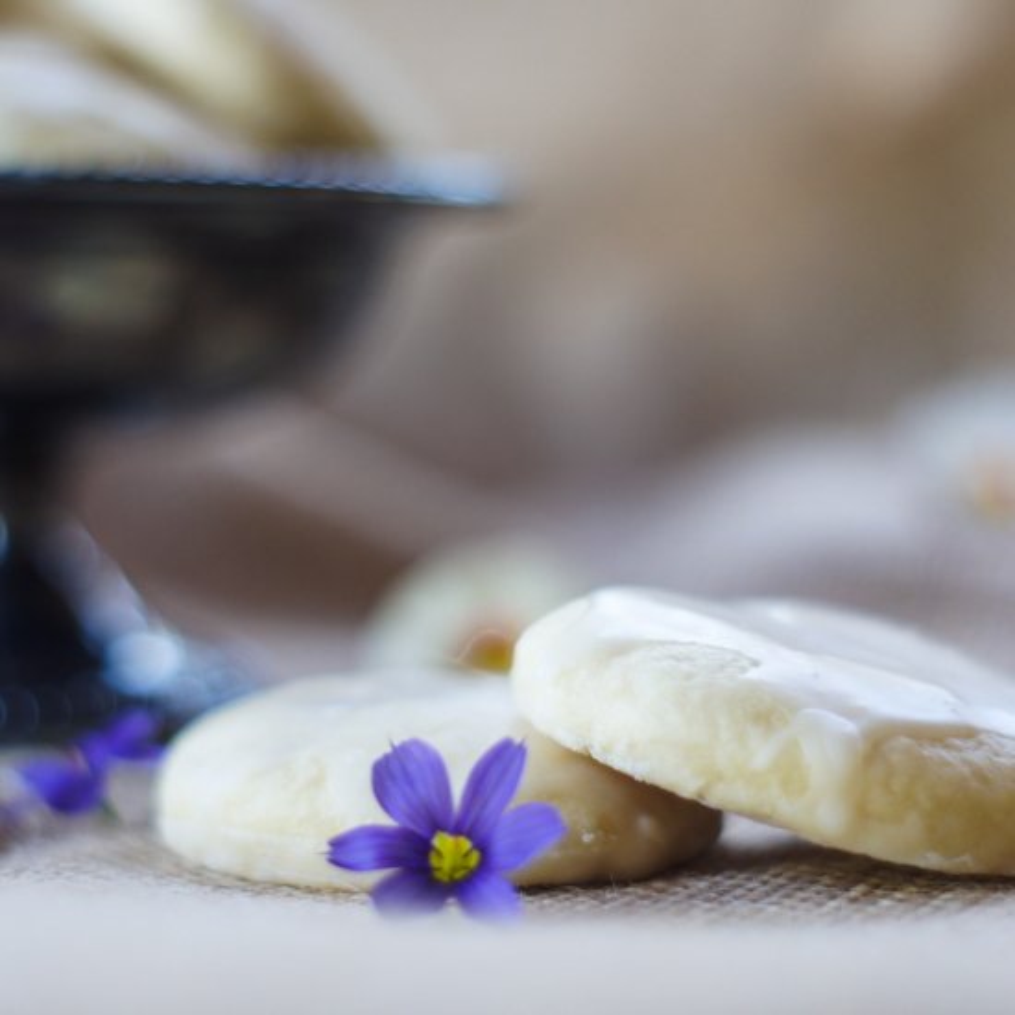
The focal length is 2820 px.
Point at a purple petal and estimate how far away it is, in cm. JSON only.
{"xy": [489, 790], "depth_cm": 25.7}
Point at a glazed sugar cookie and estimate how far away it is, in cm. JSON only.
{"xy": [323, 781], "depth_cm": 26.6}
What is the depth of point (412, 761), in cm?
25.8
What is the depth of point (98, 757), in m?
0.313
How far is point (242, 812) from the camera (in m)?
0.269
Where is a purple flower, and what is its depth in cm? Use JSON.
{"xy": [449, 833], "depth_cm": 25.5}
